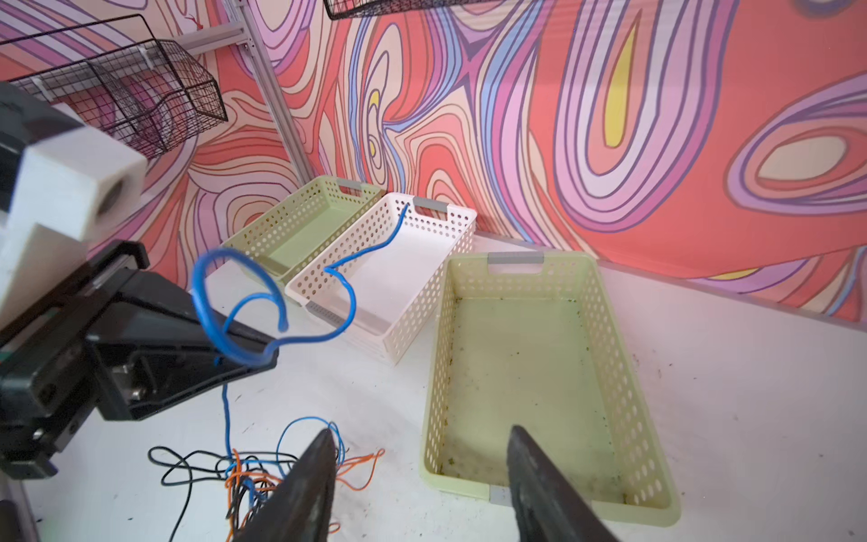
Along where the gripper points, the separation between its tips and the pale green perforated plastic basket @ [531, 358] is 26 cm.
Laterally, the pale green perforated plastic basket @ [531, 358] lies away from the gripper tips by 16 cm to the right.
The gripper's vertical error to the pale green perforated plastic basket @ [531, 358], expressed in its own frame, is 20 cm down.
